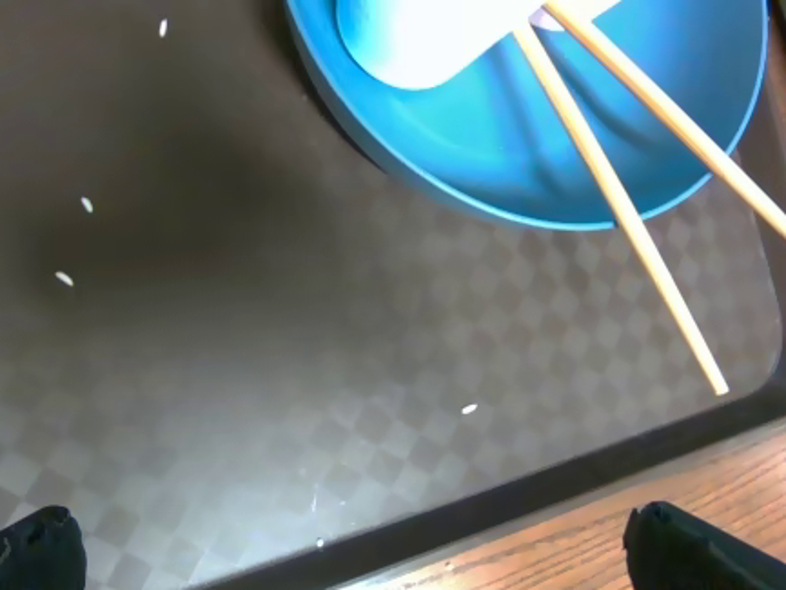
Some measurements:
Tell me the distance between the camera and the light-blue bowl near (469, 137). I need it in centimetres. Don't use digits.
Twenty-five centimetres.
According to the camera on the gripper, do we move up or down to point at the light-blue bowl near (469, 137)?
Up.
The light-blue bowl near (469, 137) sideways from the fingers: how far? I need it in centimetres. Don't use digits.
Right five centimetres.
